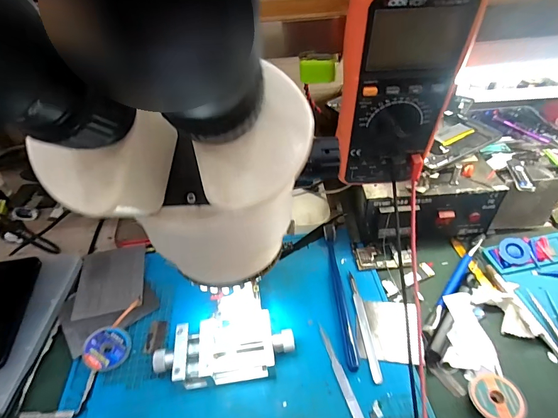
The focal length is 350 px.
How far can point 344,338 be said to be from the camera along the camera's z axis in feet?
1.215

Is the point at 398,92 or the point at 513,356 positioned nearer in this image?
the point at 398,92

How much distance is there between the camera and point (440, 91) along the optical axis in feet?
0.921

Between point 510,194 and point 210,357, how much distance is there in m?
0.380

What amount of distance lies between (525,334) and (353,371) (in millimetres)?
183

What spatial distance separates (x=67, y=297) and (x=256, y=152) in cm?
39.4

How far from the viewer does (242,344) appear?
13.96 inches

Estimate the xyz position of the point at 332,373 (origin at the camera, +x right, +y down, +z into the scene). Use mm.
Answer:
(53, 163, 349)

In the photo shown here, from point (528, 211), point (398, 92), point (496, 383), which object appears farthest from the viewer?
point (528, 211)

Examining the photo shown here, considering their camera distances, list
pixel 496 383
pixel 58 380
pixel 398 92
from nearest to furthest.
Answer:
1. pixel 398 92
2. pixel 496 383
3. pixel 58 380

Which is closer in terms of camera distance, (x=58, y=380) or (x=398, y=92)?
(x=398, y=92)

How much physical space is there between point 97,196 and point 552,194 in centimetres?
49.6

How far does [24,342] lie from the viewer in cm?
37.9

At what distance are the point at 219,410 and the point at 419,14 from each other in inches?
14.51

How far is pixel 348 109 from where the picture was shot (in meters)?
0.297

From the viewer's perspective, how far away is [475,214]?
429mm

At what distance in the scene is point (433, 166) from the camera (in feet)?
1.315

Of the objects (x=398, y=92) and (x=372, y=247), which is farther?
(x=372, y=247)

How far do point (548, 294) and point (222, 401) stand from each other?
0.372 metres

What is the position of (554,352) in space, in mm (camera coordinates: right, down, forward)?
(273, 142, 348)

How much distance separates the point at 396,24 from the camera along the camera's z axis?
24.5 cm

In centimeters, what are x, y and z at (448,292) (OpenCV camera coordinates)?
(19.2, 9.4, 39.6)

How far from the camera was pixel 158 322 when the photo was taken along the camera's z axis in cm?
40.3
